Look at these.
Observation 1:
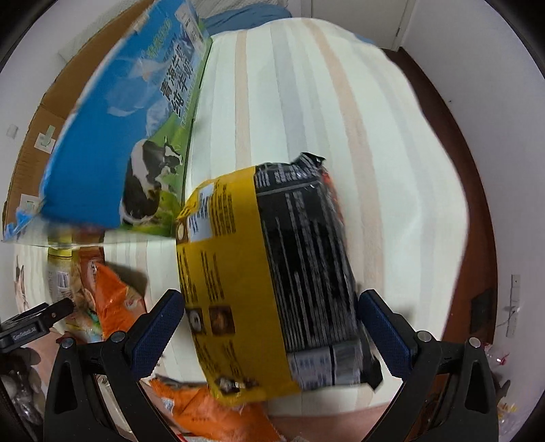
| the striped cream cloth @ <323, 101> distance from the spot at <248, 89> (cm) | 7.2 |
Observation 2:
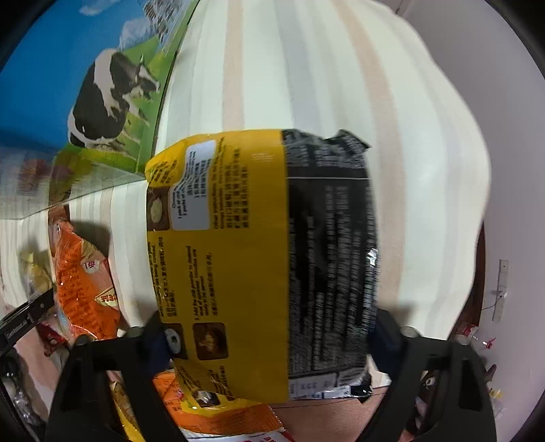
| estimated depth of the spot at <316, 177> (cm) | 6.9 |
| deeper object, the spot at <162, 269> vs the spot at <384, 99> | spot at <384, 99> |
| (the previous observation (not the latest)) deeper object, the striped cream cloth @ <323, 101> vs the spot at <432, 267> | striped cream cloth @ <323, 101> |
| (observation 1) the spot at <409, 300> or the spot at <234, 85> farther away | spot at <234, 85> |
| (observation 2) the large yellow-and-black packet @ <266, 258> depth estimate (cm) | 7.0 |
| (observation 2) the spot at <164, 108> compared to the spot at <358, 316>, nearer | spot at <358, 316> |
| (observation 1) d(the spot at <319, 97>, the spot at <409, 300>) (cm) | 18.1 |
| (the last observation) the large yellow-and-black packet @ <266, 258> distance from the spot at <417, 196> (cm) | 10.4 |
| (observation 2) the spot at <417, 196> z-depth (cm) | 10.6 |
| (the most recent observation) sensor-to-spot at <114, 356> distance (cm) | 4.9 |
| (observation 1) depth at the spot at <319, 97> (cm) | 15.3 |
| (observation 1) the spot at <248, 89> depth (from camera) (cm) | 16.8 |
